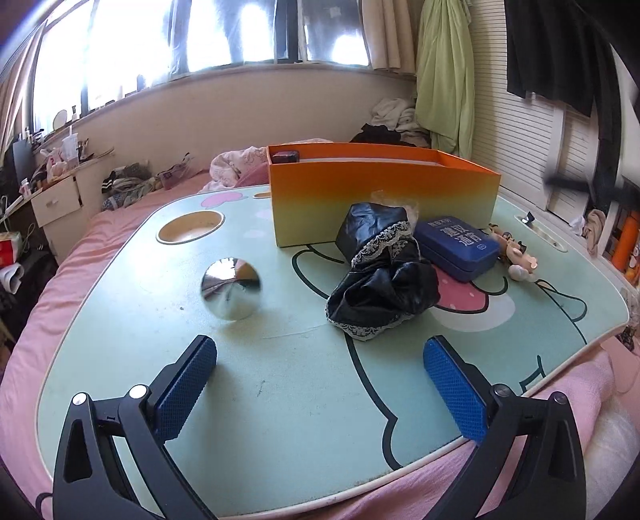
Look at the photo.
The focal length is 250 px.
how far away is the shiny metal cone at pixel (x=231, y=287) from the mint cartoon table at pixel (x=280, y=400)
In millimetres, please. 59 mm
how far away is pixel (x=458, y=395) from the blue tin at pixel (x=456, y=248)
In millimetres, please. 113 mm
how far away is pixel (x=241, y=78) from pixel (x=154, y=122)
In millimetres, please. 513 mm
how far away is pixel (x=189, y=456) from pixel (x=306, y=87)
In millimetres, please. 1402 mm
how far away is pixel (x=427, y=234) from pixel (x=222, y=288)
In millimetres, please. 143 mm
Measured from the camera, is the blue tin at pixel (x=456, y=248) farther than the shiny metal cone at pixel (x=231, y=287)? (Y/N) Y
